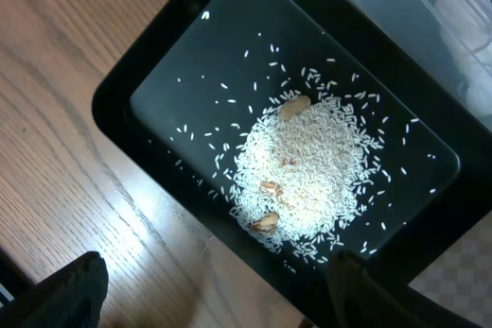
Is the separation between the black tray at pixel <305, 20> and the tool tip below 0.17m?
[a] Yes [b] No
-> b
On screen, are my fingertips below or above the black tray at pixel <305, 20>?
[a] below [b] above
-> a
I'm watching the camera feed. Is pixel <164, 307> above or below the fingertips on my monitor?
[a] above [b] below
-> b
